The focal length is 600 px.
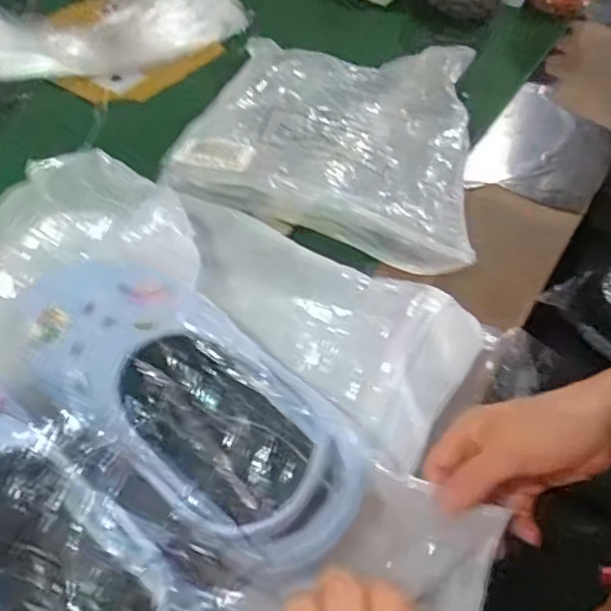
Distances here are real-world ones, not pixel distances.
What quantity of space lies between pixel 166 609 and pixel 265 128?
1.287ft

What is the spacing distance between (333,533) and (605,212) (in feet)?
2.776

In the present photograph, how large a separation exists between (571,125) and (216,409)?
0.584 meters

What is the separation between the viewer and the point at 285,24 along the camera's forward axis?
104.9 cm

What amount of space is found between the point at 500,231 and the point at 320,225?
20.5 cm

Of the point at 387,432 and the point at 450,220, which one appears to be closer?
the point at 387,432

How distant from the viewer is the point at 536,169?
0.645 metres

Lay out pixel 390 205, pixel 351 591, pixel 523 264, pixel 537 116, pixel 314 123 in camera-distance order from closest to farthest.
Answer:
1. pixel 351 591
2. pixel 390 205
3. pixel 314 123
4. pixel 523 264
5. pixel 537 116

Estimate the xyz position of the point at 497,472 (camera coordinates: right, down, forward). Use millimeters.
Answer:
(106, 92, 328)

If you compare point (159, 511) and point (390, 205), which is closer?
point (159, 511)

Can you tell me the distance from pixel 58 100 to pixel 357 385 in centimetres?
48.6

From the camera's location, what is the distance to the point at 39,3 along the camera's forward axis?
0.763m

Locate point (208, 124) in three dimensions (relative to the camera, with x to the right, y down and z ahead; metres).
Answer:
(-0.087, -0.164, 0.538)

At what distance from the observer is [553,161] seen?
0.649 m

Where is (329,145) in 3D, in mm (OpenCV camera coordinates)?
(22, -144, 531)

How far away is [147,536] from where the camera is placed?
28.9 centimetres

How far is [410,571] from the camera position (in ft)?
1.105

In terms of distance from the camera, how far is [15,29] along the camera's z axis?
2.286ft

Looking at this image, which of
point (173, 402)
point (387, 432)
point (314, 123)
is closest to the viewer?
point (173, 402)

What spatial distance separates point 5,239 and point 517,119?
557 millimetres

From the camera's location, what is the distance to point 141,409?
0.303m

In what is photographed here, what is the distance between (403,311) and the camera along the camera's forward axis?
0.407 metres

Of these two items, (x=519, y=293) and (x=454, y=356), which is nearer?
(x=454, y=356)
